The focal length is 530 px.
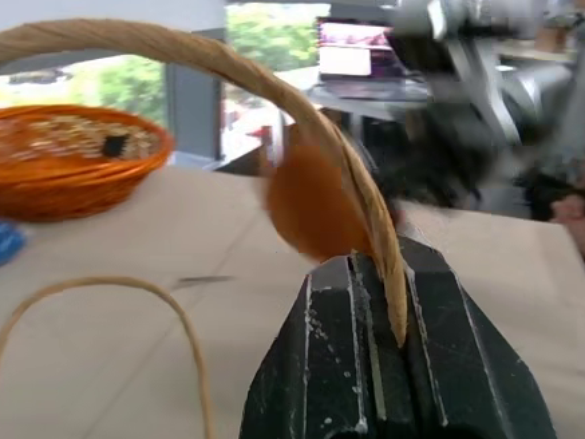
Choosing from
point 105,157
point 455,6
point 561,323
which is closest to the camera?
point 455,6

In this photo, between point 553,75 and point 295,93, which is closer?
point 295,93

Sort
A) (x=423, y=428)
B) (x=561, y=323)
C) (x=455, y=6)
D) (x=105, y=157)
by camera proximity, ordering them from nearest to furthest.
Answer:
(x=423, y=428) → (x=455, y=6) → (x=561, y=323) → (x=105, y=157)

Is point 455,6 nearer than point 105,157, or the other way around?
point 455,6

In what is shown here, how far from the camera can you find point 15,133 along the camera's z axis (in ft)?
2.20

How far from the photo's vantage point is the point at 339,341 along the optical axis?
0.06m

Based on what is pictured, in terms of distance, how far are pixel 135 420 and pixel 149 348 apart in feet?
0.23

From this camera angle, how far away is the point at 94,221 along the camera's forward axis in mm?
580

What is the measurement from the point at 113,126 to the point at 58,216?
0.19m

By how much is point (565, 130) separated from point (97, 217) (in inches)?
18.55

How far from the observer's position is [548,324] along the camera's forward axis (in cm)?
46.3

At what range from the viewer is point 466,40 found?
0.27m

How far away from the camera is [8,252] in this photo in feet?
1.58

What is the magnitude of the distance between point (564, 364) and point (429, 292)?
41.3cm

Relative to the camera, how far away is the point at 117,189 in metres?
0.58

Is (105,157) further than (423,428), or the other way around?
(105,157)

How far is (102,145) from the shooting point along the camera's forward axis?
697 millimetres

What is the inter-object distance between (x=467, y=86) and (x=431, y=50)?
0.03m

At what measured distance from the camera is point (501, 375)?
0.06 metres

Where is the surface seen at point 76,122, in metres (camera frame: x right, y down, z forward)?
(-0.281, -0.127, 0.709)

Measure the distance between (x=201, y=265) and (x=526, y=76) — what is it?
13.16 inches

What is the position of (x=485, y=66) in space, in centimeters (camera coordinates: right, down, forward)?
(10.2, -8.2, 27.8)

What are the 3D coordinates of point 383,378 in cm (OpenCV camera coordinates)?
(1.1, 1.9, 6.2)
